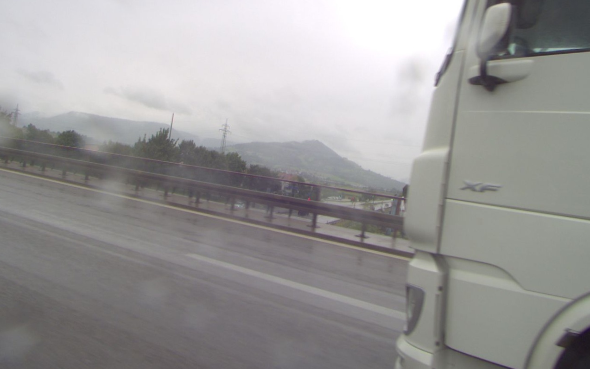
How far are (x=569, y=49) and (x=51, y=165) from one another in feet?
66.1

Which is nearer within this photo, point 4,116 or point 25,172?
point 25,172

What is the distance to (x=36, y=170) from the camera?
58.0 feet

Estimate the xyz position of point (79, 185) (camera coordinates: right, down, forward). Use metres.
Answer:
(-7.23, 0.01, 15.10)

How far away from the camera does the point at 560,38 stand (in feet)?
7.07

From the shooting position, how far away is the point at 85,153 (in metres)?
17.8

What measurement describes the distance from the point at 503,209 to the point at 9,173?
18.1m

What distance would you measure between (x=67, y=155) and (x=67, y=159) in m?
2.17

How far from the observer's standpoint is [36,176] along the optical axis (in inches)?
630

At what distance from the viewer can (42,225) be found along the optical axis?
7784mm

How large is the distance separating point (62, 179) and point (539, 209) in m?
16.3

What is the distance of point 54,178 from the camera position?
51.8 feet

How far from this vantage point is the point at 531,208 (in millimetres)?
2311

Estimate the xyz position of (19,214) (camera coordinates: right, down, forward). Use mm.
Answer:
(-5132, 526, 8390)

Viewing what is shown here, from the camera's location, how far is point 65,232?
24.5 feet

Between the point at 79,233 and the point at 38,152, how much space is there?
14029 millimetres

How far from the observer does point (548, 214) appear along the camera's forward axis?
227 cm

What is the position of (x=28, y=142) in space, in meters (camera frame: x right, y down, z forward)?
(-11.77, -1.79, 19.74)

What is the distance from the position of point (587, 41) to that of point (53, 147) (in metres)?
20.3
